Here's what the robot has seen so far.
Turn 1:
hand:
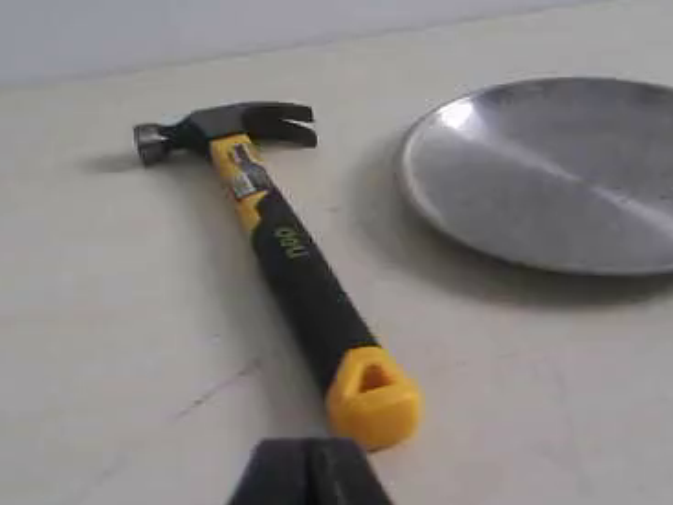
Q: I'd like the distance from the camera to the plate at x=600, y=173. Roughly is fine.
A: ~50 cm
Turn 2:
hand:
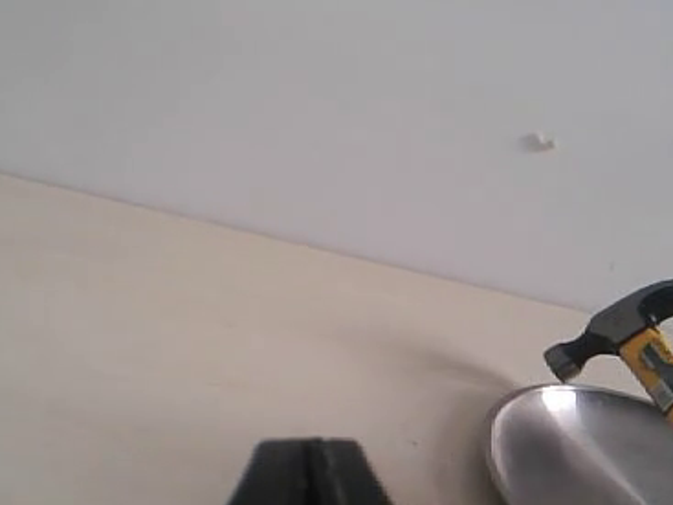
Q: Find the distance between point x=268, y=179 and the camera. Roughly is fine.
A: ~72 cm
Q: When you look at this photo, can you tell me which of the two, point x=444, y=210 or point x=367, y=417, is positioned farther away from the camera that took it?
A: point x=444, y=210
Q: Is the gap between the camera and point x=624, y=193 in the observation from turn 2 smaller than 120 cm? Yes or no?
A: yes
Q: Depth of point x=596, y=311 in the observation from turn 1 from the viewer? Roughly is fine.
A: ~40 cm
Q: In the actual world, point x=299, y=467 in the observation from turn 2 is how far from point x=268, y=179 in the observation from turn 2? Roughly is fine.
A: ~63 cm
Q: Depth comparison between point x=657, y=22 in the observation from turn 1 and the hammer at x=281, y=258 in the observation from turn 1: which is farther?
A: point x=657, y=22 in the observation from turn 1
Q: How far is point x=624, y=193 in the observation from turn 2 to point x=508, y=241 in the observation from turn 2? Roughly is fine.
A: ~10 cm
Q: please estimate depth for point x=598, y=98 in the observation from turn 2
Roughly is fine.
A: ~68 cm
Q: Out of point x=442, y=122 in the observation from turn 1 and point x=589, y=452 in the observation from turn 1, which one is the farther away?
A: point x=442, y=122 in the observation from turn 1
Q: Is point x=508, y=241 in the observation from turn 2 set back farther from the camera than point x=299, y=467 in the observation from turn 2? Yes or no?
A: yes
